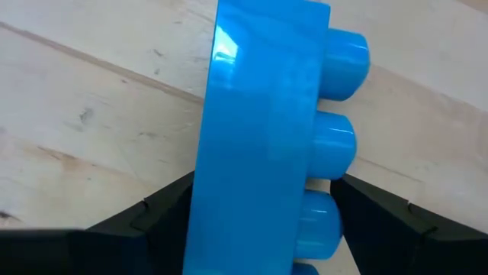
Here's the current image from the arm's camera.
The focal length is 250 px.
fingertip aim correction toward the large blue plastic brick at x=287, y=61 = 3mm right, 51mm up.
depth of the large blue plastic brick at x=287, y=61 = 77mm.
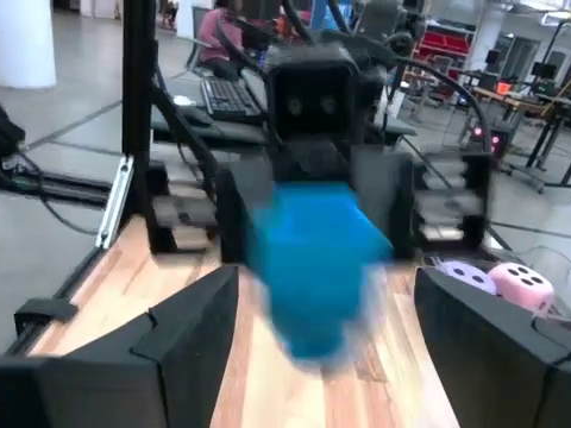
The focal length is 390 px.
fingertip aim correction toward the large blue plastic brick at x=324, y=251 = 2mm left, 12mm up.
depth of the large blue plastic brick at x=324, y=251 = 102mm.
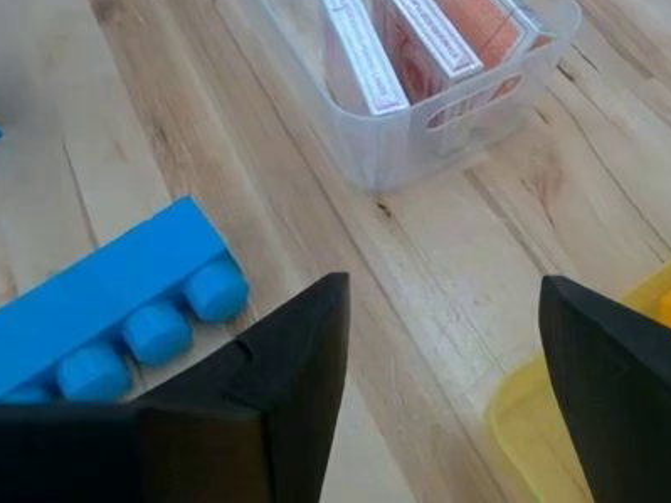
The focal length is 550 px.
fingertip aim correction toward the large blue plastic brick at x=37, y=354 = 168mm left, 89mm down.
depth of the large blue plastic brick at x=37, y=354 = 238mm.
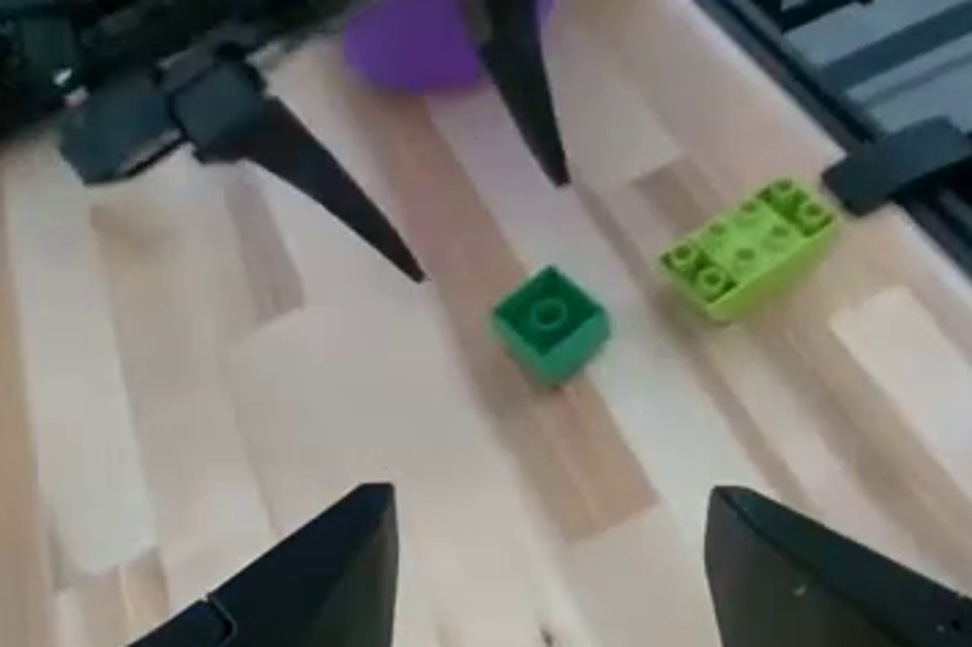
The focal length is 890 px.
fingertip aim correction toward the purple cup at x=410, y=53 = 44mm left, 57mm up.
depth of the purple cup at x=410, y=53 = 410mm.
